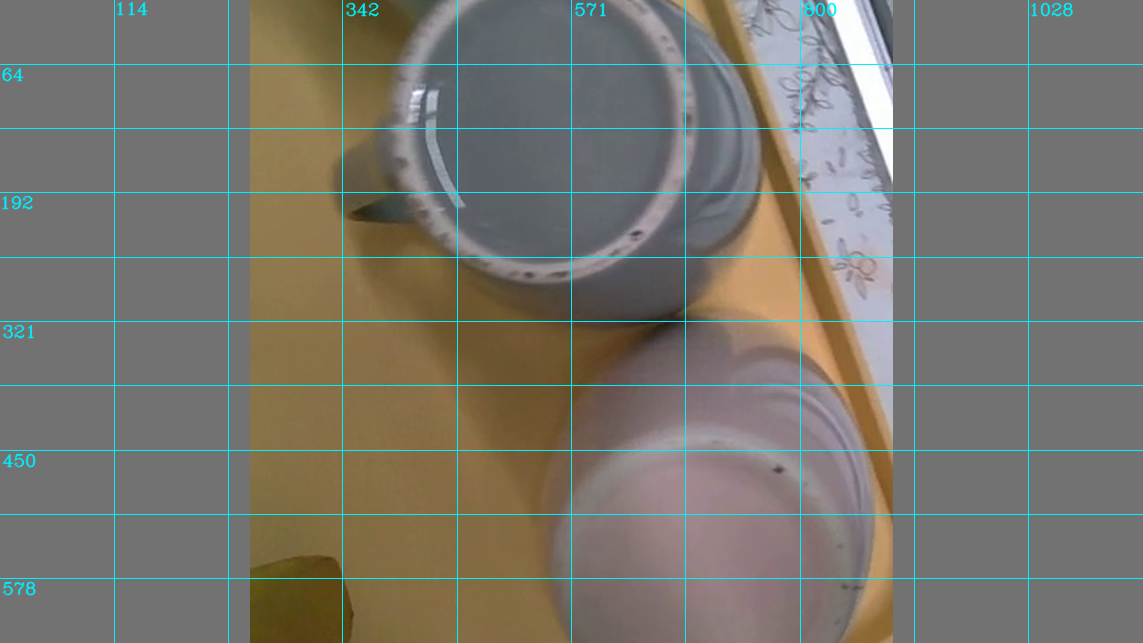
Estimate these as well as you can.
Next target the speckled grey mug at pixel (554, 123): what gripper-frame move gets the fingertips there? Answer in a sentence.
Head 2.1 centimetres left, 5.4 centimetres up and 4.9 centimetres forward.
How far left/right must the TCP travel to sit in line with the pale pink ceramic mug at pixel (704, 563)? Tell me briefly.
Looks like 0.5 centimetres right.
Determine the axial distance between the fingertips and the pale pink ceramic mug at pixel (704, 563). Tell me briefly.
1.9 centimetres in the pointing direction.
